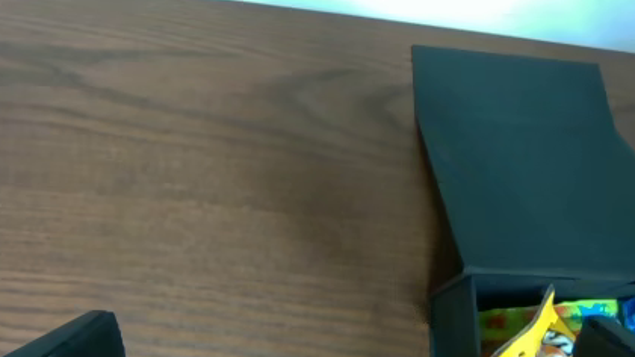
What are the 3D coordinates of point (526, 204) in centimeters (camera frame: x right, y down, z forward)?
(15.7, 2.0, 36.1)

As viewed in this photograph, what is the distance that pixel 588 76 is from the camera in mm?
480

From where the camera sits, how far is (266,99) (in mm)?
436

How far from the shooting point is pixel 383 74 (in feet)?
1.507

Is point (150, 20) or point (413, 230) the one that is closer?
point (413, 230)

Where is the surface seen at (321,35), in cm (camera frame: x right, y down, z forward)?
(0.4, -13.8, 47.0)

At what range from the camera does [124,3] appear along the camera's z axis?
463mm

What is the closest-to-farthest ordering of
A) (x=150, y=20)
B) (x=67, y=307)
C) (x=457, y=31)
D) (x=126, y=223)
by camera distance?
1. (x=67, y=307)
2. (x=126, y=223)
3. (x=150, y=20)
4. (x=457, y=31)

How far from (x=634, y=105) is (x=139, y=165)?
0.472m

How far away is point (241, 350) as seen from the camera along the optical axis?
0.353m

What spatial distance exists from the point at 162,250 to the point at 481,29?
383 mm

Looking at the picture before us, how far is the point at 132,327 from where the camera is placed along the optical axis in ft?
1.156

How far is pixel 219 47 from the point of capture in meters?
0.454

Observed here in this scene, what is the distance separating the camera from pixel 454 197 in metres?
0.360

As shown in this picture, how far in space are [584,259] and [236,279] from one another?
24.7 centimetres

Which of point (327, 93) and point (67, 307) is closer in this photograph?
point (67, 307)

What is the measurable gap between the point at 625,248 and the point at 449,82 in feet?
0.684

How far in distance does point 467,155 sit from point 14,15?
0.418 m

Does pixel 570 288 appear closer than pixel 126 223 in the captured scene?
Yes

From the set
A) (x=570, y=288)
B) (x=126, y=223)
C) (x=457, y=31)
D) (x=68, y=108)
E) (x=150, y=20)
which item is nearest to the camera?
(x=570, y=288)

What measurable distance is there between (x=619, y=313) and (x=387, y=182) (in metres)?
0.205

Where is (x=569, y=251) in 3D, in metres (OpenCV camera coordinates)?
(0.173, 0.050, 0.328)

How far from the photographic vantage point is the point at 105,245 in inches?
14.69
